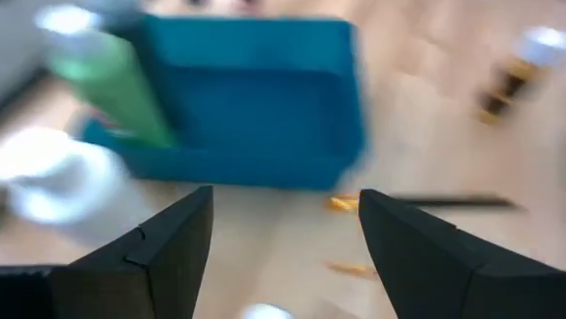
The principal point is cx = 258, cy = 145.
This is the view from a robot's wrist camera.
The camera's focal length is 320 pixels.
**Question:** Determine the 3D coordinates of the bottle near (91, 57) in the camera frame, defined as x right, y down, z forward, and express them in cm.
**Answer:** (-11.4, -6.0, 21.5)

